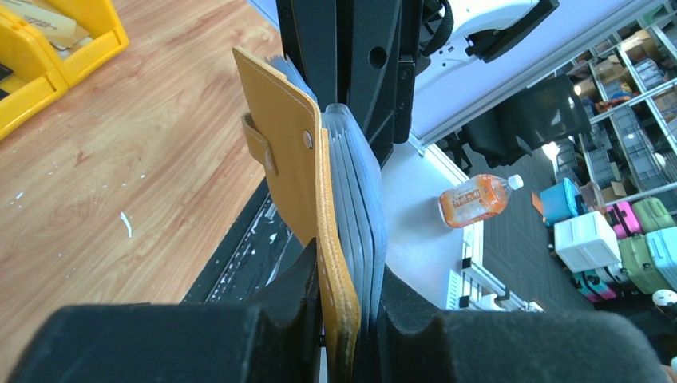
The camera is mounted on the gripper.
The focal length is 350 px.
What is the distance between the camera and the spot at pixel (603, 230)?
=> Maybe 308.9 centimetres.
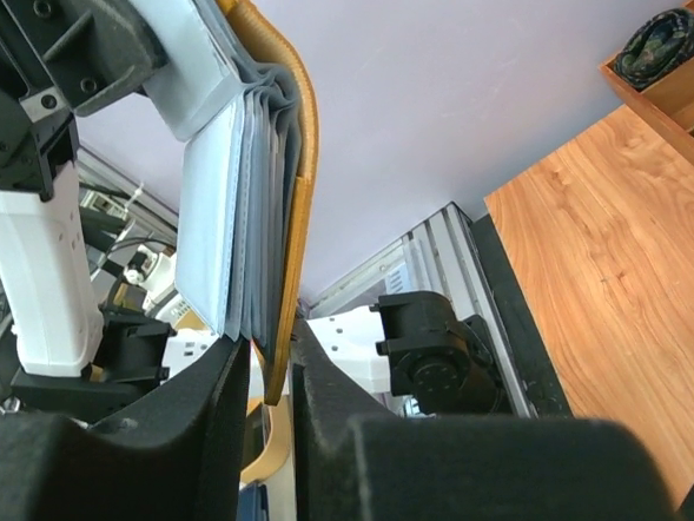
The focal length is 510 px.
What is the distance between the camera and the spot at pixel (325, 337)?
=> Maybe 43.4 centimetres.
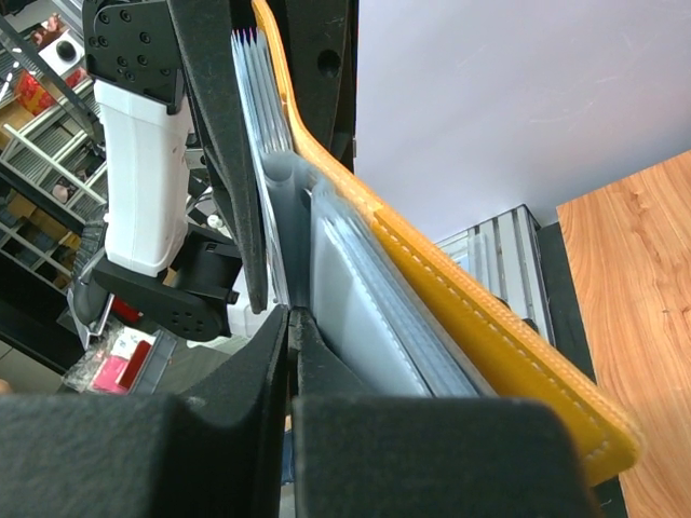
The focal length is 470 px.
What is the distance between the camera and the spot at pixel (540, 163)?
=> Maybe 64.4 centimetres.
